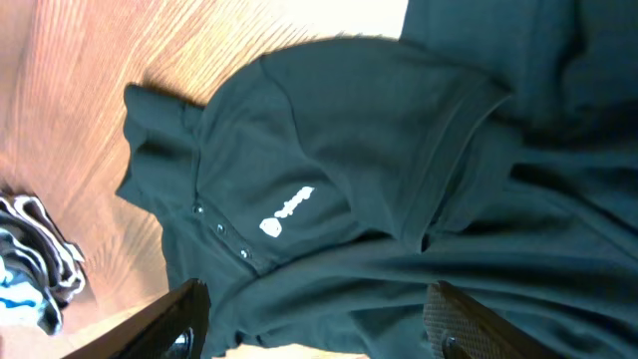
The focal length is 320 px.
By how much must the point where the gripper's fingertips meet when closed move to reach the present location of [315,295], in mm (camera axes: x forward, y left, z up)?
(239, 0, -87)

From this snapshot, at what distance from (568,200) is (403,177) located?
101mm

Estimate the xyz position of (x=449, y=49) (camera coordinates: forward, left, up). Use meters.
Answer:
(0.196, -0.081, 0.078)

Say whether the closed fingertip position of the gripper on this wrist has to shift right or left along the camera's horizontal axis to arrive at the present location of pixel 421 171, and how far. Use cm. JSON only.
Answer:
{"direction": "right", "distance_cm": 7.6}

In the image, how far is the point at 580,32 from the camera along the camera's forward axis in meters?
0.16

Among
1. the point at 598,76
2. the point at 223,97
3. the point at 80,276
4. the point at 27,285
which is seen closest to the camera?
the point at 598,76

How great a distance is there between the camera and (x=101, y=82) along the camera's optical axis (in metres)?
0.37

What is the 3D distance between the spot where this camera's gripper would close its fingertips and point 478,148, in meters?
0.17

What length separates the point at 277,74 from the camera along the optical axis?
0.26 metres

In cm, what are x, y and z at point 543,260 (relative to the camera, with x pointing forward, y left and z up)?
(21.8, -15.5, -5.6)

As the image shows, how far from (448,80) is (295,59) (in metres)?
0.11

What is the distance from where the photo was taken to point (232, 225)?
1.183 feet

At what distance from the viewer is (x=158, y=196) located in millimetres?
400

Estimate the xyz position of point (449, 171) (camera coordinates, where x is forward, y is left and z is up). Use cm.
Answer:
(22.2, -9.2, 0.5)

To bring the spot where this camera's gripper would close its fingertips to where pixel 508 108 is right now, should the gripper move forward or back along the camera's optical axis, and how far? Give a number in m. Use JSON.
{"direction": "forward", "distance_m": 0.099}

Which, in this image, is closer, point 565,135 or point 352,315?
point 565,135

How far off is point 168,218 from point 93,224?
8.73 inches

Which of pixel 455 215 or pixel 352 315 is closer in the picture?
pixel 455 215

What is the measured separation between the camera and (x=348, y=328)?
331 mm

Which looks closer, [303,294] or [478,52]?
[478,52]

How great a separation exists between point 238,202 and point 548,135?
270 mm

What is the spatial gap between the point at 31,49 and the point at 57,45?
0.06 meters

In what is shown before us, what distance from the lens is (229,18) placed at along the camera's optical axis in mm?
263

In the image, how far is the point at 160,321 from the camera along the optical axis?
68mm

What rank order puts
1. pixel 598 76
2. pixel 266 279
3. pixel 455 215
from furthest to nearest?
1. pixel 266 279
2. pixel 455 215
3. pixel 598 76

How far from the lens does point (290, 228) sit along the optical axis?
32.3 cm

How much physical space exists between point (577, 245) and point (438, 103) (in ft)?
0.41
